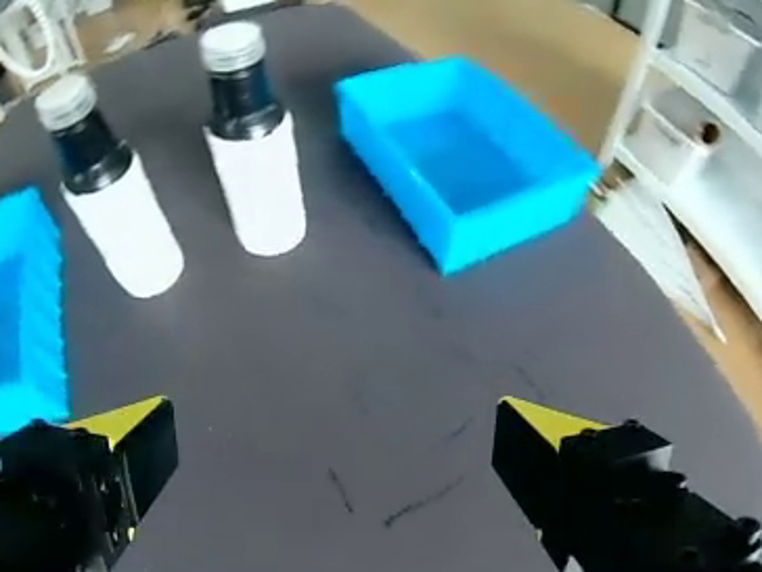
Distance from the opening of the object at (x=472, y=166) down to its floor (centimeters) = 6.9
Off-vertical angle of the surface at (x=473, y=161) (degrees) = 88
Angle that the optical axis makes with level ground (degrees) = 57
